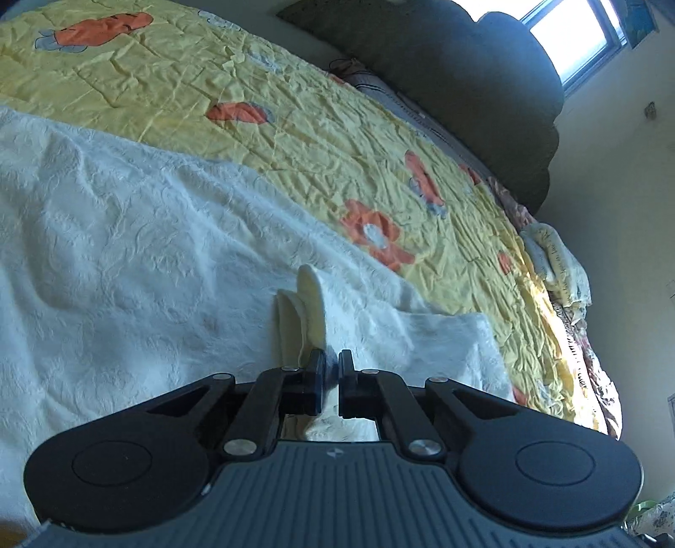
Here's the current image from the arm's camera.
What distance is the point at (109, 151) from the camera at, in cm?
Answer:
15.0 cm
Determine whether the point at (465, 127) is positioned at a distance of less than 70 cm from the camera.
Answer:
no
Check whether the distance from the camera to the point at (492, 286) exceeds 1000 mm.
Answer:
no
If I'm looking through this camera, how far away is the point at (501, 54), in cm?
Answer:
106.8 cm
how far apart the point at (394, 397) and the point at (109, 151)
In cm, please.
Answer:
20.8 cm
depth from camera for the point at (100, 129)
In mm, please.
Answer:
169 mm
